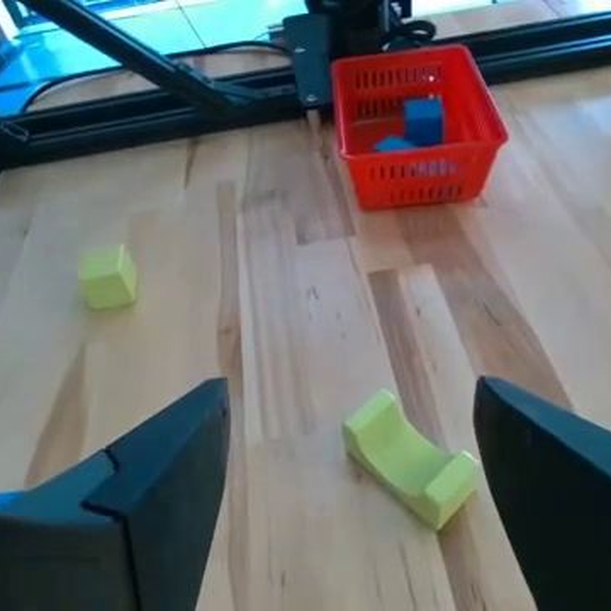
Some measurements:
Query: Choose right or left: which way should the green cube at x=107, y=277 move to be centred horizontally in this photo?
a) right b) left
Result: a
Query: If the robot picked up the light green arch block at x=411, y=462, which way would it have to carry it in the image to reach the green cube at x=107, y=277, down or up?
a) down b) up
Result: b
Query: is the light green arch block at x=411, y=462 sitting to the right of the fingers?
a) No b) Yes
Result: b
